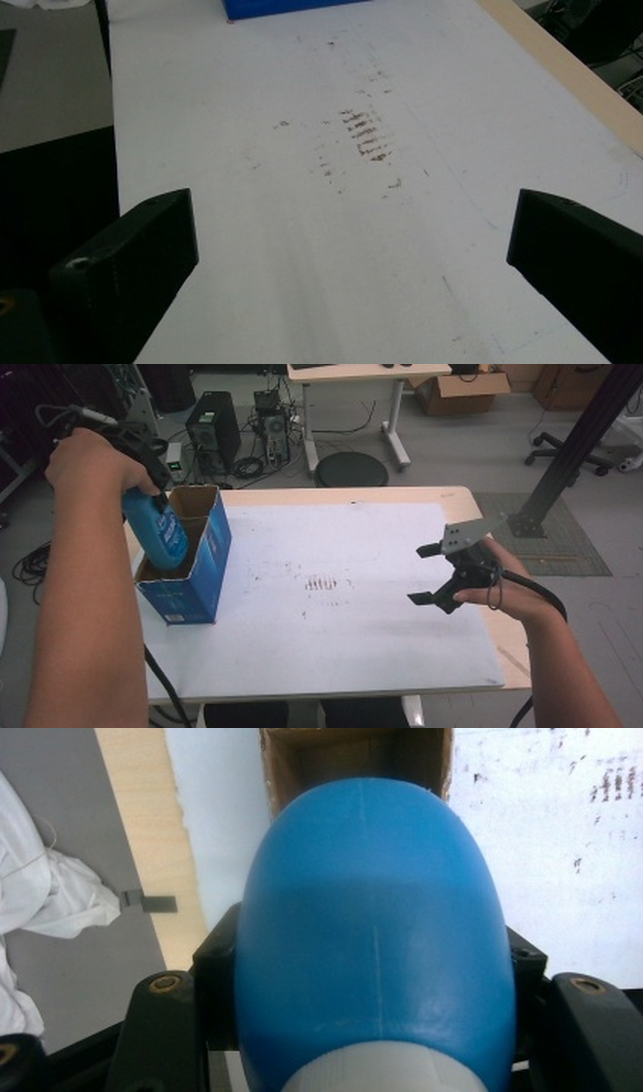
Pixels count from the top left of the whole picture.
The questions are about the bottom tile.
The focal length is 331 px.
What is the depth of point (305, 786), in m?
0.333
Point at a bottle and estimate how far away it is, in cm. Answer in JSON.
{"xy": [372, 948], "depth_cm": 6.3}
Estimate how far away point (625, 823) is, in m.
0.330
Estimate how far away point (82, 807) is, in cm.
103.0
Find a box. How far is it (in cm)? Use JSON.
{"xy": [356, 758], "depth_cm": 32.3}
